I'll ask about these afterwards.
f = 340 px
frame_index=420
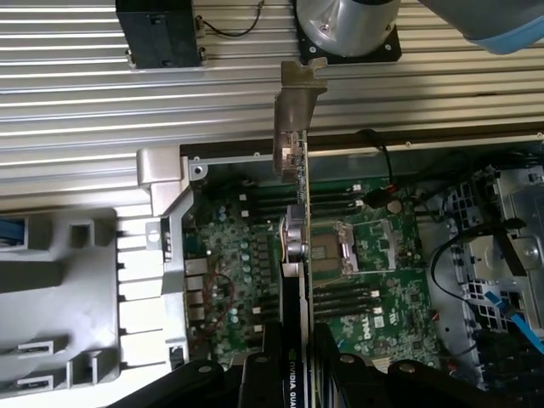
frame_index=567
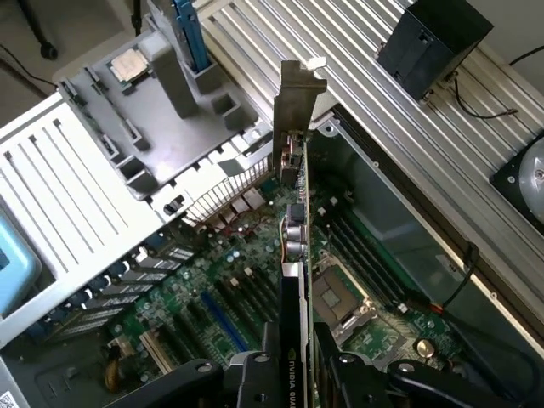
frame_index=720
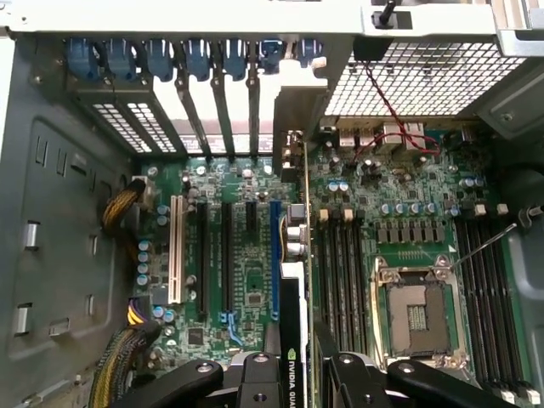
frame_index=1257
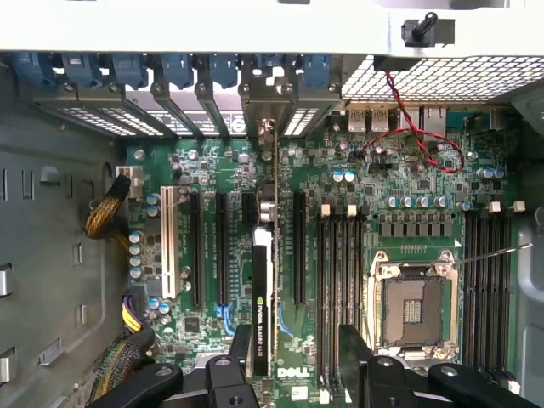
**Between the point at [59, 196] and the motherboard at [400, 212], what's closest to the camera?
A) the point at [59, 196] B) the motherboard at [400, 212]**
A

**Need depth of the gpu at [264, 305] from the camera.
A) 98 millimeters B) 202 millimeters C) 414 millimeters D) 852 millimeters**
B

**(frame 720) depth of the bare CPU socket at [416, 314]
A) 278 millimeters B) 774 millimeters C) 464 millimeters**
A

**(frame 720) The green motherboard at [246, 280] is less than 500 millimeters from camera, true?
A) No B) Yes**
B

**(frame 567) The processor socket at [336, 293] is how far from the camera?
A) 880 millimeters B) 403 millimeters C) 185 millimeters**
B

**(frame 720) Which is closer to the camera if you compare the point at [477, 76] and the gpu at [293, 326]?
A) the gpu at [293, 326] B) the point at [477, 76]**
A

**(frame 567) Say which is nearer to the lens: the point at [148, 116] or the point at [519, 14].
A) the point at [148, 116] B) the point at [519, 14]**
A

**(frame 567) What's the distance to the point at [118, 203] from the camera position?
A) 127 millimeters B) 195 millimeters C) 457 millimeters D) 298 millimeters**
C

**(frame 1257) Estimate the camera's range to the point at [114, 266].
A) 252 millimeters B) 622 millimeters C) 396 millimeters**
A

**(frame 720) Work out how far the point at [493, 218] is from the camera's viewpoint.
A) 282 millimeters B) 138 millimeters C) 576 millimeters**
A

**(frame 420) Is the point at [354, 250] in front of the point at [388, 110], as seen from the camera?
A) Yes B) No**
A

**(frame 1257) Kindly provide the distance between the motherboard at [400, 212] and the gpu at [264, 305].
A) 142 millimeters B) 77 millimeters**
A

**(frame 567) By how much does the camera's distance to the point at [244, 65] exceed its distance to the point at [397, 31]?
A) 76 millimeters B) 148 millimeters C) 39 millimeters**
A

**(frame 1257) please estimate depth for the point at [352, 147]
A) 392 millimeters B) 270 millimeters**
B

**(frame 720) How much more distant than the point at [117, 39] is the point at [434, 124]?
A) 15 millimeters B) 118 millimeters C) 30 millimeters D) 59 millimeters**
B

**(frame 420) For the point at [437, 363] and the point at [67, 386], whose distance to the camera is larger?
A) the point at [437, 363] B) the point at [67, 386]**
A

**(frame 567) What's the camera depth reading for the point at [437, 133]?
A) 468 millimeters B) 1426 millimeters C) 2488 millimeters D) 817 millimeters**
A

